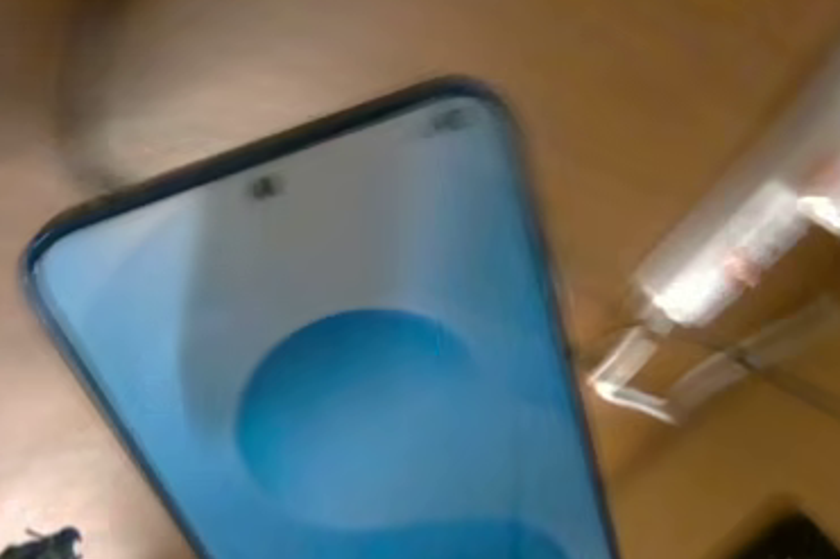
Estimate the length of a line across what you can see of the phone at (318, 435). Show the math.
Actual span ≈ 7.4 cm
Endpoints: (147, 477), (569, 374)
Span in the image = √((569 − 147)² + (477 − 374)²) = 434 px
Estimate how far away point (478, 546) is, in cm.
14.3
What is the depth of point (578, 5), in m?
0.261
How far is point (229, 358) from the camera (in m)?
0.116
